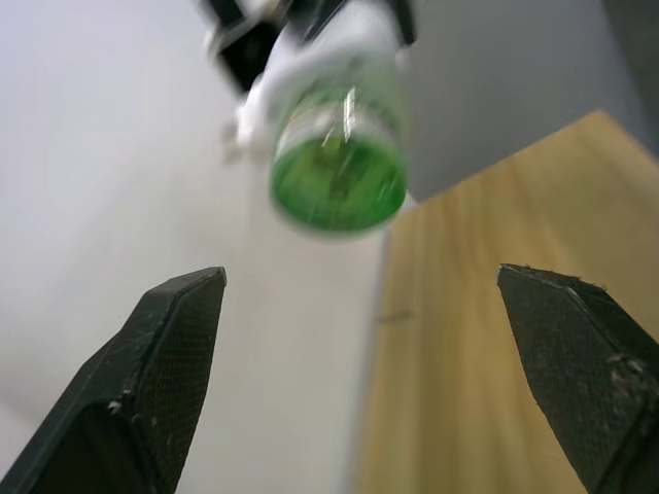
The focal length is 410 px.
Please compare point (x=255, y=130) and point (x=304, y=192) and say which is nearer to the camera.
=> point (x=304, y=192)
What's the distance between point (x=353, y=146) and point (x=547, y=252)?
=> 32.1 cm
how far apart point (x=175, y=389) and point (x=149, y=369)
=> 1.0 cm
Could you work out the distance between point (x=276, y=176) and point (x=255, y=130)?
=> 3.7 cm
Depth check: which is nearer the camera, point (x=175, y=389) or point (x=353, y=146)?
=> point (x=175, y=389)
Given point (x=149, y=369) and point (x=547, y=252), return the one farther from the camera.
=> point (x=547, y=252)
